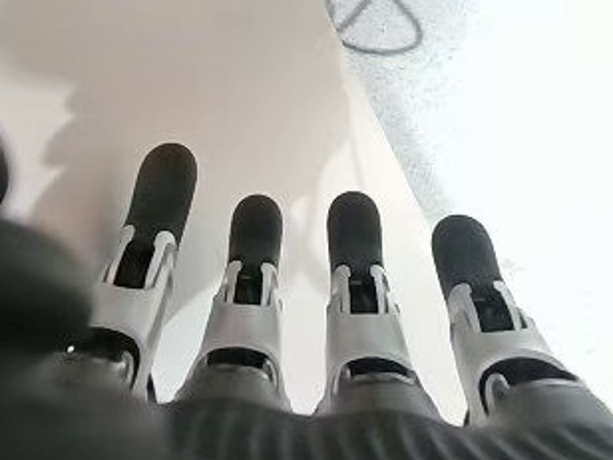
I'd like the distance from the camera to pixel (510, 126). In this image, the depth of pixel (510, 126) is roughly 20.9in.
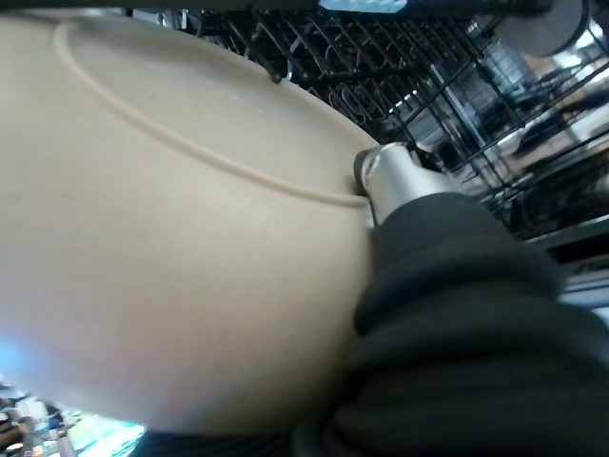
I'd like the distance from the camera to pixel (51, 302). In this image, the depth of pixel (51, 302) is roughly 2.4in.
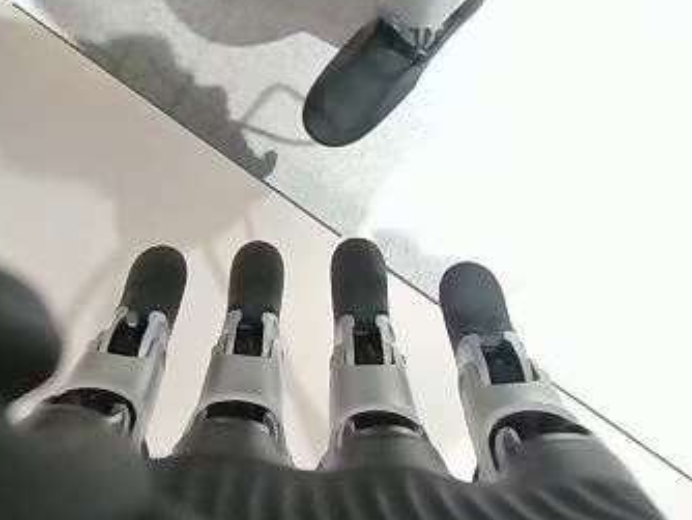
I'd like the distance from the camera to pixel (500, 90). In this image, the depth of pixel (500, 90) is roughly 20.9in.
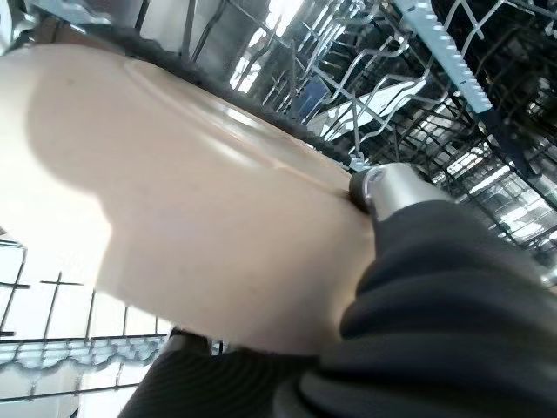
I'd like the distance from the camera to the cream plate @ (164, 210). In this image, the depth of the cream plate @ (164, 210) is roughly 3.1in.
